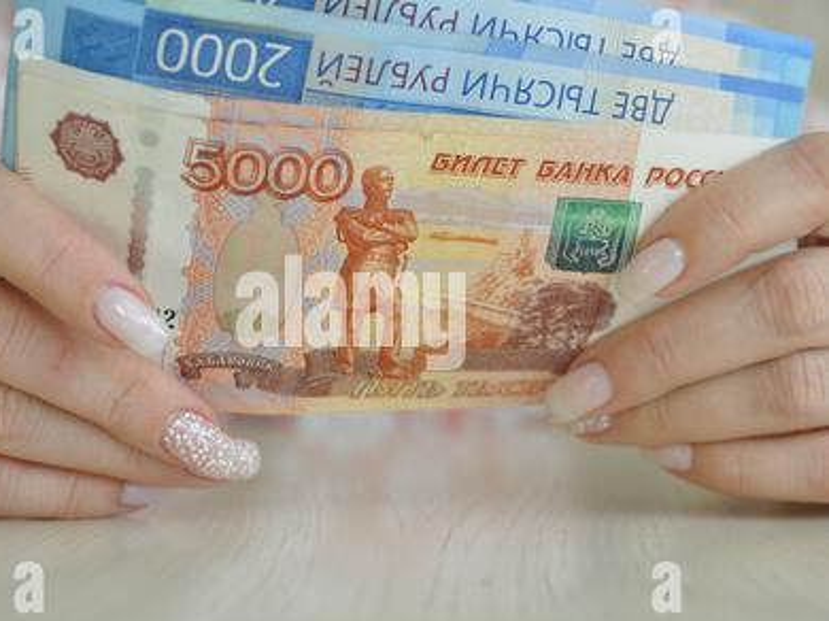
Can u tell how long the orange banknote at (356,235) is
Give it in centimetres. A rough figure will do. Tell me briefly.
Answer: About 16 centimetres, I think.
